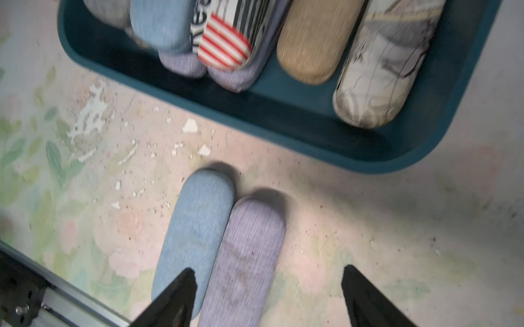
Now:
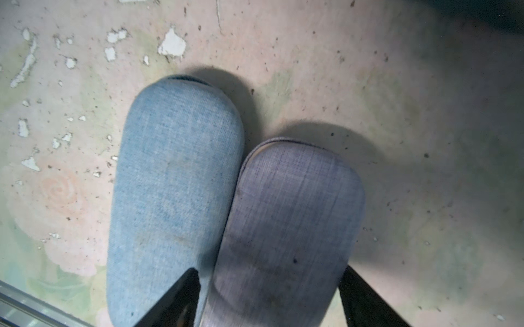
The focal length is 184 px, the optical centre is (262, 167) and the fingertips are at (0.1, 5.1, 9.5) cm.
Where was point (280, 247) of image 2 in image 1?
[246, 246]
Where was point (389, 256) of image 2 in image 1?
[310, 262]
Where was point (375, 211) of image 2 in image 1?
[300, 235]
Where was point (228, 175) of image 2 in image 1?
[225, 213]
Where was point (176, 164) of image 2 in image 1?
[202, 207]
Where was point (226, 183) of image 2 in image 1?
[224, 217]
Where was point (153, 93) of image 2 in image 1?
[196, 176]
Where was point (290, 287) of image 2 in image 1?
[250, 267]
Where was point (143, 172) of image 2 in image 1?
[187, 210]
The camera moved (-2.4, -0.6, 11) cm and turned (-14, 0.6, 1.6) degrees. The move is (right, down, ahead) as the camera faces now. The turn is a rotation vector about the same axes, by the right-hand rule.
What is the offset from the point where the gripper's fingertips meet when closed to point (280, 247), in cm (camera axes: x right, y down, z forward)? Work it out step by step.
Same point in image 1: (246, 246)
Lens distortion: small, but non-square pixels can throw off triangulation
Depth ≈ 8.4 cm
Right of the camera ≈ 0.8 cm
Down from the camera ≈ 3.4 cm
Offset = (right, down, depth) − fingertips = (0.8, 3.4, 8.4) − (0.1, 5.1, 9.5) = (0.7, -1.7, -1.1) cm
Between the fingers? no
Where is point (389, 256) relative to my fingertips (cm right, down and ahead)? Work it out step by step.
Same point in image 1: (310, 262)
Lens distortion: small
Without the rotation = (310, 262) rotated by (14, -0.6, -1.6) degrees = (306, 209)
Shift in x = 306 − 389 = -83 px
Pixels from centre = 306 − 262 = 44 px
Depth = (focal length × move right − pixels from centre × move ahead) / shift = (184 × (-2.4) − 44 × 11) / (-83) = (-441.6 − 484) / (-83) = -925.6 / (-83) = 11.2 cm
Right of the camera ≈ 7.7 cm
Down from the camera ≈ 5.0 cm
Offset = (right, down, depth) − fingertips = (7.7, 5.0, 11.2) − (0.1, 5.1, 9.5) = (7.6, -0.1, 1.7) cm
Between the fingers? no
